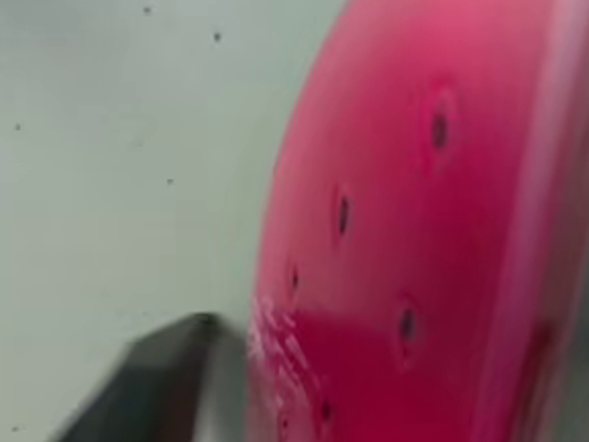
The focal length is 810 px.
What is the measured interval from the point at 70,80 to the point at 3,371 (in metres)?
0.050

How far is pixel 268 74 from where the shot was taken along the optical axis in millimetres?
116

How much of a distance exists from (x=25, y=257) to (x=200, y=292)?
27 millimetres

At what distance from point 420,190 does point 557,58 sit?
0.019 meters

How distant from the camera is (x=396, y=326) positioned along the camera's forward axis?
0.083 meters

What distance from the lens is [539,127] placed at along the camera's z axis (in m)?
0.069

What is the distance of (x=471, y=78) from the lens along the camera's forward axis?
76 millimetres

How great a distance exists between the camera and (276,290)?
0.361 feet

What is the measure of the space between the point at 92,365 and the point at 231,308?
0.084 feet

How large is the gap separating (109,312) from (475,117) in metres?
0.075

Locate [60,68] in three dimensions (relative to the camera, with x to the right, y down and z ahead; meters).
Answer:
(-0.033, -0.021, 0.118)

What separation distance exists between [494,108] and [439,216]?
0.039ft

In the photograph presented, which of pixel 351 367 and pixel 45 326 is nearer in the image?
pixel 351 367

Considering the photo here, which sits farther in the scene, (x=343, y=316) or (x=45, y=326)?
(x=45, y=326)

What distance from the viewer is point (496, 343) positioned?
0.072 metres

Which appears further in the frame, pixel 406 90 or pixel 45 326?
pixel 45 326

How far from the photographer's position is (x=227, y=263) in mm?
125

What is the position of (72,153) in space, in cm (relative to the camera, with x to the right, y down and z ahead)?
(-3.2, -1.0, 12.2)

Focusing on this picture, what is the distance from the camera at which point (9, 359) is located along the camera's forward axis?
0.132 meters

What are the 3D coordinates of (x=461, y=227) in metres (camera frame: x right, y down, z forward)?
(0.016, 0.001, 0.075)

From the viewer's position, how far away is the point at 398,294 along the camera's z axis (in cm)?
8.3
